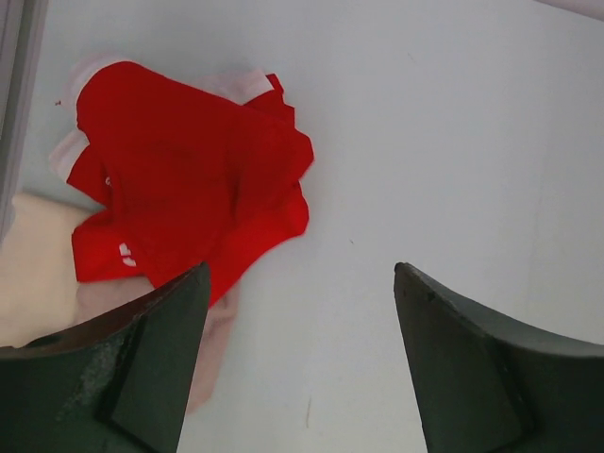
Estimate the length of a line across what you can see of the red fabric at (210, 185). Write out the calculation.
Actual span ≈ 13.0 cm
Endpoints: (109, 175), (301, 195)
Span in pixels = √((301 - 109)² + (195 - 175)²) = 193 px
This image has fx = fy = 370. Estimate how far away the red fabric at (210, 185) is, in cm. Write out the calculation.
Depth = focal length × actual span / span in pixels = 370 × 13.0 / 193 = 24.9 cm
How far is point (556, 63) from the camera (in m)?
0.328
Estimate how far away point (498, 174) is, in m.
0.322
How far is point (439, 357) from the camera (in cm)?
10.0
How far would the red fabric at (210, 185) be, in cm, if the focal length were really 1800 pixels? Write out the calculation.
Depth = focal length × actual span / span in pixels = 1800 × 13.0 / 193 = 121.2 cm
